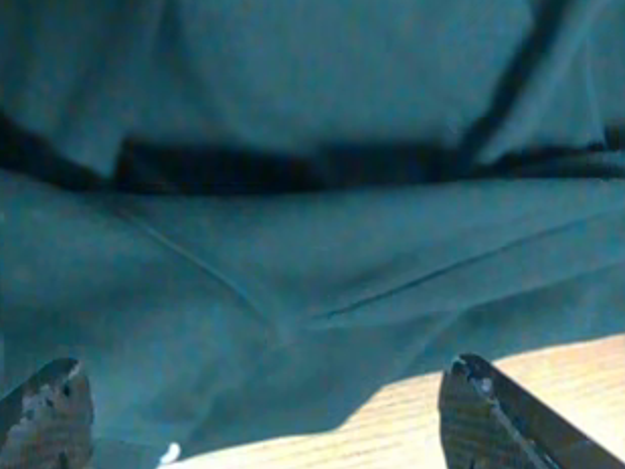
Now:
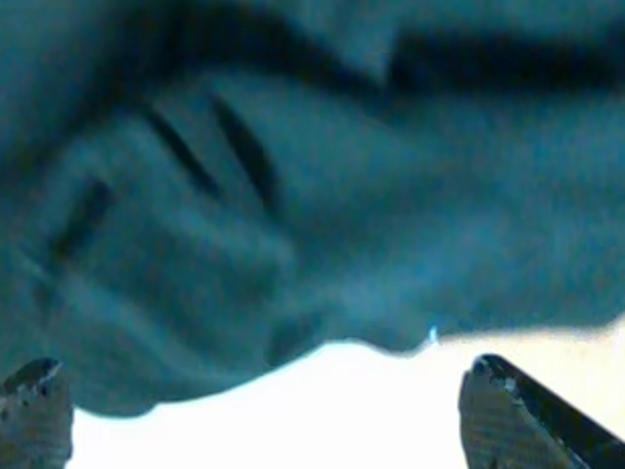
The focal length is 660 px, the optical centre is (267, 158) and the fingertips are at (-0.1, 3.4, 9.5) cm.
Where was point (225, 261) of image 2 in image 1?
out of view
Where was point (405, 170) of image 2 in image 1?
[129, 260]
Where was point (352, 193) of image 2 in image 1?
[74, 285]
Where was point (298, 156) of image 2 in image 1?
[13, 247]
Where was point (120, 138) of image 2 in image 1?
out of view
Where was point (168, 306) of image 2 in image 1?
out of view
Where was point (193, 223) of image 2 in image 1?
out of view
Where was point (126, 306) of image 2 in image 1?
out of view
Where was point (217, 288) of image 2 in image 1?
out of view
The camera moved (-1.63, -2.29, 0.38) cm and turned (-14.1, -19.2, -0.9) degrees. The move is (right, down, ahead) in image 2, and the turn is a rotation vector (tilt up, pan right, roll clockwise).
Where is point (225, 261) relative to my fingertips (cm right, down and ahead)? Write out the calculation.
Same point in image 1: out of view, so can't triangulate
Estimated depth ≈ 19.5 cm
Right of the camera = (x - centre x) * depth / focal length = (225 - 267) * 19.5 / 660 = -1.2 cm
Down from the camera = (y - centre y) * depth / focal length = (261 - 158) * 19.5 / 660 = 3.0 cm
Offset = (right, down, depth) - fingertips = (-1.2, 3.0, 19.5) - (-0.1, 3.4, 9.5) = (-1.1, -0.4, 10.0) cm
Between the fingers? no
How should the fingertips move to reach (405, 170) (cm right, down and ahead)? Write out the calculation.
Same point in image 1: (129, 260)
Lens distortion: small
Without the rotation = (129, 260) rotated by (14.1, 19.2, 0.9) degrees = (354, 94)
Disparity in y = 94 - 170 = -76 px
Pixels from centre = 94 - 158 = -64 px
Depth = (focal length * move down - pixels from centre * move ahead) / disparity = (660 * (-2.29) - (-64) * 0.38) / (-76) = (-1511.4 - (-24.32)) / (-76) = -1487.08 / (-76) = 19.6 cm
Right of the camera = (x - centre x) * depth / focal length = (405 - 267) * 19.6 / 660 = 4.1 cm
Down from the camera = (y - centre y) * depth / focal length = (170 - 158) * 19.6 / 660 = 0.4 cm
Offset = (right, down, depth) - fingertips = (4.1, 0.4, 19.6) - (-0.1, 3.4, 9.5) = (4.2, -3.0, 10.1) cm
Between the fingers? no
